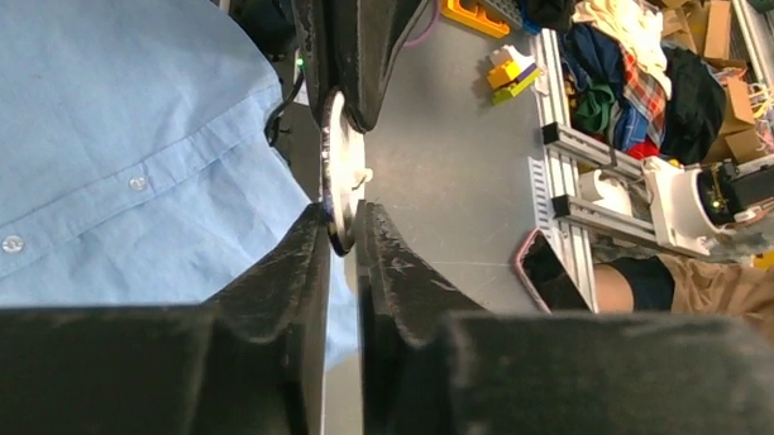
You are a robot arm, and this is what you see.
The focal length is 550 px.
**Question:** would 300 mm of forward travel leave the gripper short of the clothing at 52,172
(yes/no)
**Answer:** No.

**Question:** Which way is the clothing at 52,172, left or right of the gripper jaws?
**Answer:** Left.

